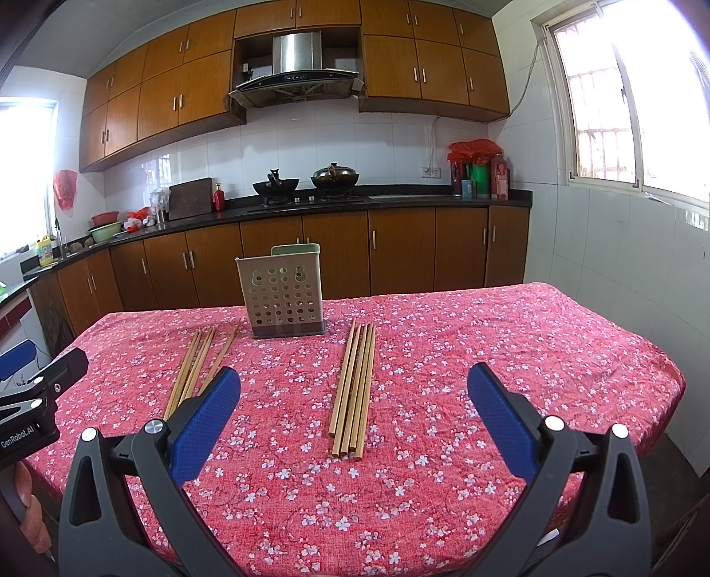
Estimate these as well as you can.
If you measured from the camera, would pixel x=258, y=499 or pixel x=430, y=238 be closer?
pixel x=258, y=499
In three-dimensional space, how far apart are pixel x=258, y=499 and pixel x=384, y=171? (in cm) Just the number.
218.4
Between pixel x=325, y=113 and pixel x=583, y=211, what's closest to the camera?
pixel x=583, y=211
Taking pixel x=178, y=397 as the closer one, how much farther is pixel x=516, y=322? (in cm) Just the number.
16.6
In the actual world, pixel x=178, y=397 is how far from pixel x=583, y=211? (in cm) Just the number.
187.2
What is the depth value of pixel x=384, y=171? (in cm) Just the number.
203.1
